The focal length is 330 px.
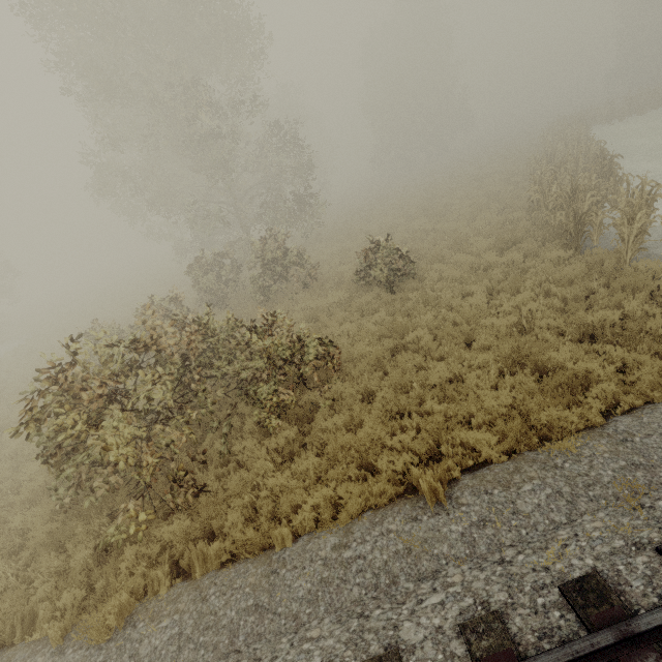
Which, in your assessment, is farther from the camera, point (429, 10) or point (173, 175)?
point (429, 10)

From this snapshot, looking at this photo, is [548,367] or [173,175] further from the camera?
[173,175]

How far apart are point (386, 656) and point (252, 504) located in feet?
11.3

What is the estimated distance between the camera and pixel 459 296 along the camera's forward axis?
10.1 m

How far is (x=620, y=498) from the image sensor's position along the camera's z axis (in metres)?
3.86

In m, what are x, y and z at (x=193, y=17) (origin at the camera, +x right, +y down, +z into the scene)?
(-6.99, -16.02, 16.89)

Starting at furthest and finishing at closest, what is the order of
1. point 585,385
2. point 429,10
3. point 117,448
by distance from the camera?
point 429,10 > point 585,385 > point 117,448

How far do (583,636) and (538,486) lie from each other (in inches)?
67.1

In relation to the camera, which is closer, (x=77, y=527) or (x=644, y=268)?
(x=77, y=527)

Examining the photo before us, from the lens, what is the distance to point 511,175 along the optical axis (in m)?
21.7

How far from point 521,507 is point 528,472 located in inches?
21.8

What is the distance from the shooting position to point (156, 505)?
6.26 metres

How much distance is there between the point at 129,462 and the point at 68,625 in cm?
223

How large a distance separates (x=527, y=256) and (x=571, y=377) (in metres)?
7.17

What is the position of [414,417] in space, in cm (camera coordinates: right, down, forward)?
(159, 165, 634)

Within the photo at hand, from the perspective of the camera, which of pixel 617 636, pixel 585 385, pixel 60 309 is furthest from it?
pixel 60 309

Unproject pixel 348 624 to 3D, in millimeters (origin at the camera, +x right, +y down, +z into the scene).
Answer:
(184, 3160, 3566)

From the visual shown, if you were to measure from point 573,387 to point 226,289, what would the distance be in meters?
13.9

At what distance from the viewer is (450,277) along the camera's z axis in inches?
433

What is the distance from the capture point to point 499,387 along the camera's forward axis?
631 centimetres
